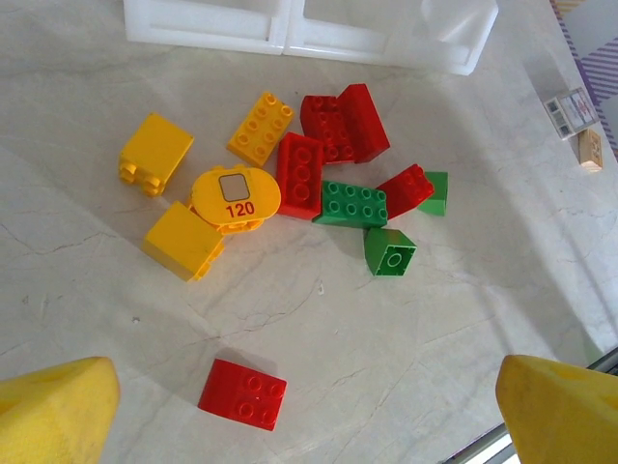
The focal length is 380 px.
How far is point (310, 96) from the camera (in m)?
0.327
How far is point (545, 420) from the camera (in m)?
0.076
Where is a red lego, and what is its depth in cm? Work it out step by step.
Position in the image: (238, 393)
Opposite edges: (206, 383), (279, 407)
Size in the image = √((279 - 206)² + (407 - 383)²) = 77 px
Real size ≈ 5.0 cm
Depth = focal length · real size / size in the image = 380 · 5.0 / 77 = 24.7 cm
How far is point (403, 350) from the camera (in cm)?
32.3
